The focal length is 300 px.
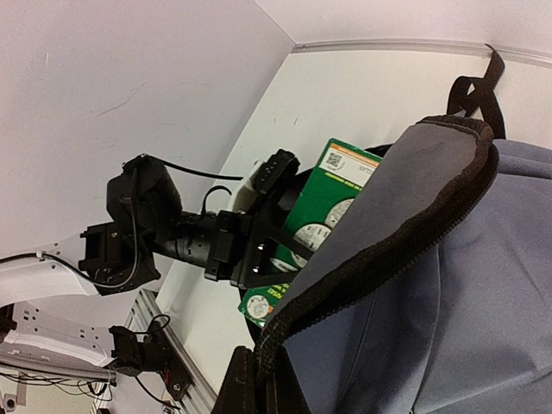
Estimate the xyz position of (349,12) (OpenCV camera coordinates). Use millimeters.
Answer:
(158, -386, 488)

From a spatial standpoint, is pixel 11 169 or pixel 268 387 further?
pixel 11 169

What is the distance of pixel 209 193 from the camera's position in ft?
2.04

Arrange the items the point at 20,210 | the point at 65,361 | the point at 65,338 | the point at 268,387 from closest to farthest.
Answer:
the point at 268,387, the point at 65,338, the point at 20,210, the point at 65,361

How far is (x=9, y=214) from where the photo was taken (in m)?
0.43

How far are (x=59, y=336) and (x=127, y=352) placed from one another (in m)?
0.14

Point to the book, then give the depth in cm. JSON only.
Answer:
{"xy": [332, 203], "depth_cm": 27.6}

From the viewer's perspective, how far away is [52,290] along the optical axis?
0.28 meters

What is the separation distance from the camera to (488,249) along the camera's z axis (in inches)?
8.65

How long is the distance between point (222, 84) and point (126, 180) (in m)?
0.45

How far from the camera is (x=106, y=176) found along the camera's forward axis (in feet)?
1.79

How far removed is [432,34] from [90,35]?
2.070 feet

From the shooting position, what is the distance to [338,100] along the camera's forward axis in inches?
20.35

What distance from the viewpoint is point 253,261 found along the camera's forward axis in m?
0.27

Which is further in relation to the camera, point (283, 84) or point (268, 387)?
point (283, 84)

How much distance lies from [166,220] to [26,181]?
406 millimetres

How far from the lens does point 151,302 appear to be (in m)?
0.66

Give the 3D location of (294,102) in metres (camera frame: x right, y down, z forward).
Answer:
(0.052, -0.222, 0.598)
